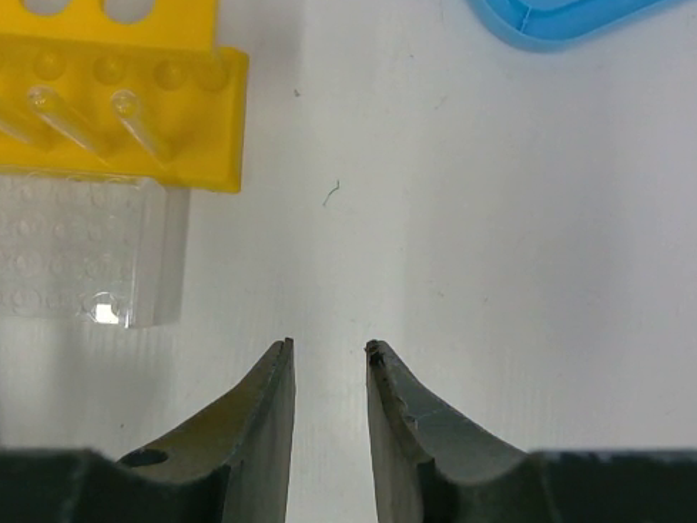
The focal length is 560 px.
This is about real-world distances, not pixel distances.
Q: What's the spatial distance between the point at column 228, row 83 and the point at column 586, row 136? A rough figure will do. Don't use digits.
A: Two hundred seven millimetres.
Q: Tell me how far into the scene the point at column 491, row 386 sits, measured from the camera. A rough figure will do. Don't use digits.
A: Three hundred fifteen millimetres.
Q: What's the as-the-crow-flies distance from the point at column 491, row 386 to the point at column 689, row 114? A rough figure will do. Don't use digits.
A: Two hundred three millimetres.
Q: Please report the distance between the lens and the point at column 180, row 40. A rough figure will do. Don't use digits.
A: Two hundred twenty-one millimetres.
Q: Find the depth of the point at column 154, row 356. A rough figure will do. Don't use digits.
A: Two hundred ninety-nine millimetres.
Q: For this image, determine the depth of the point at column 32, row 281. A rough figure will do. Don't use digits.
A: Two hundred ninety-five millimetres.
